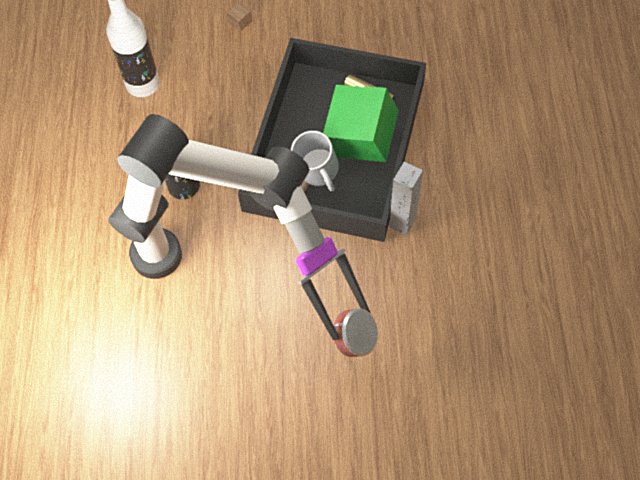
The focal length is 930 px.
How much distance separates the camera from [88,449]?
1.69 meters

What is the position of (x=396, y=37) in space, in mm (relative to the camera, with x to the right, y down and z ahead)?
(173, -458, 2096)

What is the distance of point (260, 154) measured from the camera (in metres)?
1.92

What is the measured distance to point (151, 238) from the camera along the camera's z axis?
1733 mm

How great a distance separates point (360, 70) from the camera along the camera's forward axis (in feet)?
6.67

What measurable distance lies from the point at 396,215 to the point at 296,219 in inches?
11.82

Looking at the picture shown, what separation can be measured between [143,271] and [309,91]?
0.55m

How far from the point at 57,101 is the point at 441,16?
2.898 feet

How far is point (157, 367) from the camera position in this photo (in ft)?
5.76

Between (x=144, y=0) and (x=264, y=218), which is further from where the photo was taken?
(x=144, y=0)

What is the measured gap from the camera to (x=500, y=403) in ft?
5.60

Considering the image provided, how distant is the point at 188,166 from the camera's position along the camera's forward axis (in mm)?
1441

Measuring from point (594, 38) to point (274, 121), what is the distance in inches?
29.39

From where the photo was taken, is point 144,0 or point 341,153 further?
point 144,0

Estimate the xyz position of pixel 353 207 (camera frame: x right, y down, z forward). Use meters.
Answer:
(0.069, -0.067, 1.897)

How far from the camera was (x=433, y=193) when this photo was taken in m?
1.91

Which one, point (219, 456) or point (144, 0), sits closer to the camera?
point (219, 456)
